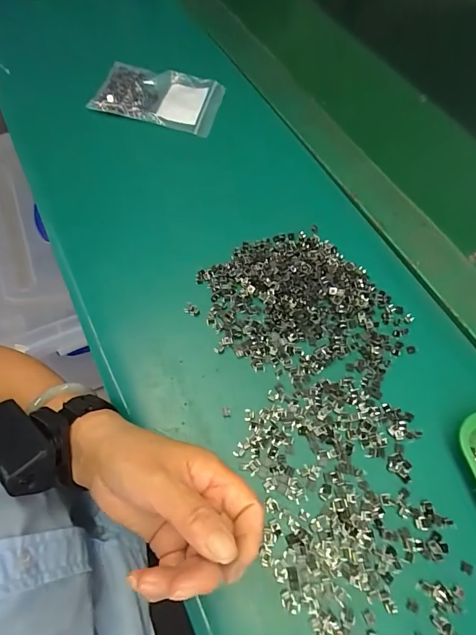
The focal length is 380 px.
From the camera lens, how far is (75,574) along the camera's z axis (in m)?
0.26

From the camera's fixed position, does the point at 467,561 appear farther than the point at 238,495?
Yes

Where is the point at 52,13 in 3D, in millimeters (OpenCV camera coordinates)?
(-271, -443, 551)

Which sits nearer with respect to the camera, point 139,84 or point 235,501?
point 235,501

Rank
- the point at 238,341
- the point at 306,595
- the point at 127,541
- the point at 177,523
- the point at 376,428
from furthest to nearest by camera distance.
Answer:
1. the point at 127,541
2. the point at 238,341
3. the point at 376,428
4. the point at 306,595
5. the point at 177,523

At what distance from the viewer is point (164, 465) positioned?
23.4 centimetres

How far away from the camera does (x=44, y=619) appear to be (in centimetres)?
22.3

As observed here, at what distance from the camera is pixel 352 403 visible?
1.007 feet

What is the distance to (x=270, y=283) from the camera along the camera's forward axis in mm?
350

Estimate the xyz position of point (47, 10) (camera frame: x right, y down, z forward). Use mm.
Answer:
(-278, -448, 553)

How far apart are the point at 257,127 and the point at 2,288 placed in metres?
0.62

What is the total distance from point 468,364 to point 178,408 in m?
0.25

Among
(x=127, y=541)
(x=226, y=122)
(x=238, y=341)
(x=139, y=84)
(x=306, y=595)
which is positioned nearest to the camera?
(x=306, y=595)

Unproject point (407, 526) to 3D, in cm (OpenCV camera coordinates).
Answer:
(12.1, 14.9, 27.0)

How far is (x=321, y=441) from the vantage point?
0.967ft

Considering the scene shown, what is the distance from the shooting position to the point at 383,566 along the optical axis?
10.15 inches

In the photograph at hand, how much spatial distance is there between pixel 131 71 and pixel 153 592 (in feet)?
1.78

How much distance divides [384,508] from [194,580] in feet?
0.48

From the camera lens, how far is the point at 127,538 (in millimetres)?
391

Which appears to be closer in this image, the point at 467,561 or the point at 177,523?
the point at 177,523

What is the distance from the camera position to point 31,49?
1.717 ft

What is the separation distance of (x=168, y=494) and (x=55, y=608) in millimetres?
104

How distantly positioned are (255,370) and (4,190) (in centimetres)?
80.4
